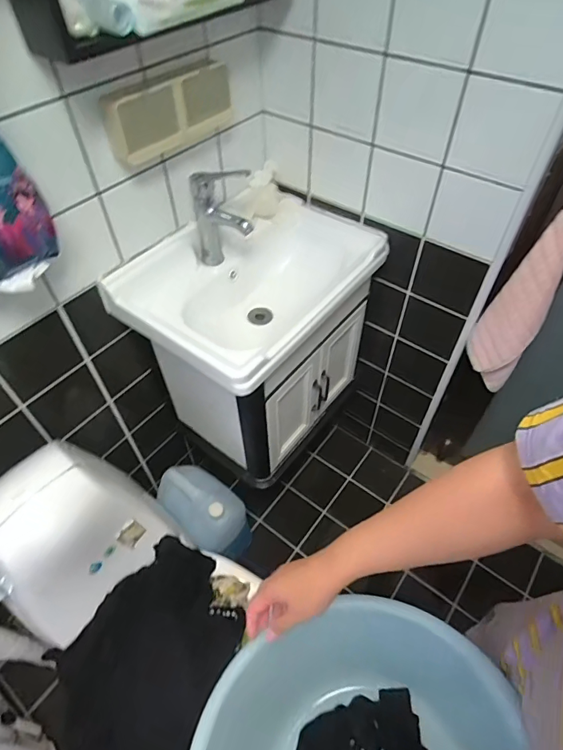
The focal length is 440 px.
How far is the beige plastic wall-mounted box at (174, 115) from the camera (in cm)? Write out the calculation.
Endpoints: (107, 136), (230, 92)
Actual span ~ 22.9 cm
Apparent span = sqrt((230 - 107)**2 + (136 - 92)**2) = 131 px
Distance from the camera = focal length * actual span / apparent span = 440 * 22.9 / 131 = 76.9 cm
